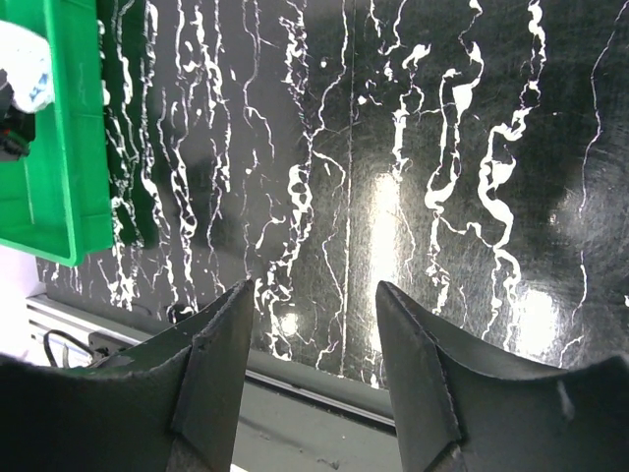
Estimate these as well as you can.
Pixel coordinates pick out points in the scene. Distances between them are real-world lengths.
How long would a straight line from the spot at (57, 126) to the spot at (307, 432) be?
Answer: 442 mm
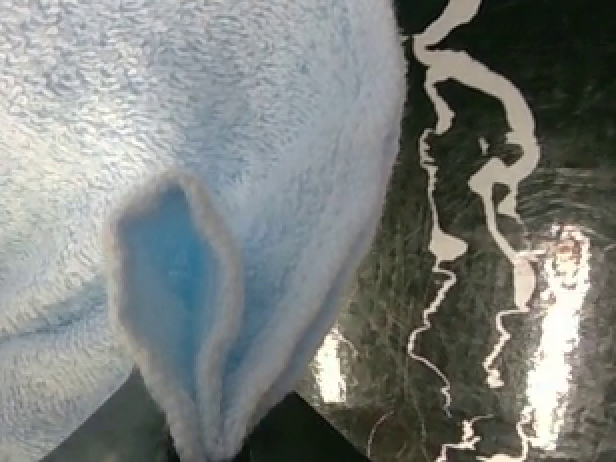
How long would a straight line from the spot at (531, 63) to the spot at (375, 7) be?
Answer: 27 mm
